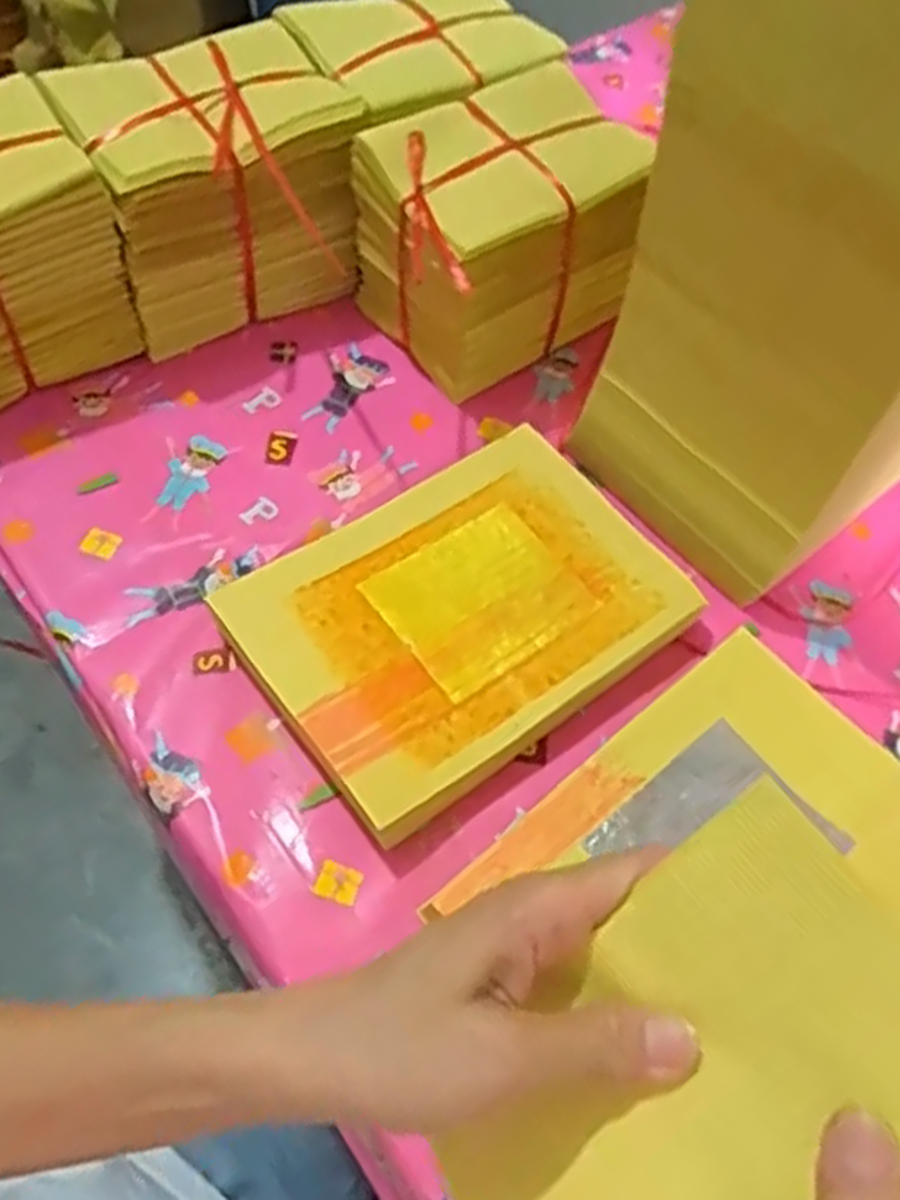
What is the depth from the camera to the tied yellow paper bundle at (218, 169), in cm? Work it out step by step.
Edges: (184, 43), (282, 315)
Real size across the line of sight ≈ 19.0 cm
Apparent size = √((282 - 184)² + (315 - 43)²) = 289 px
Focal length ≈ 960 px
Depth = focal length × real size / apparent size = 960 × 19.0 / 289 = 63.1 cm
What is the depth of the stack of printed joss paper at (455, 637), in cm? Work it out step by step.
Edges: (291, 730), (610, 504)
Real size across the line of sight ≈ 21.9 cm
Apparent size = √((610 - 291)² + (730 - 504)²) = 391 px
Depth = focal length × real size / apparent size = 960 × 21.9 / 391 = 53.8 cm
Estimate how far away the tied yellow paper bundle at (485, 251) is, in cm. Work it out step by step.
Edges: (492, 83), (492, 386)
Real size across the line of sight ≈ 20.0 cm
Apparent size = 386 - 83 = 303 px
Depth = focal length × real size / apparent size = 960 × 20.0 / 303 = 63.4 cm
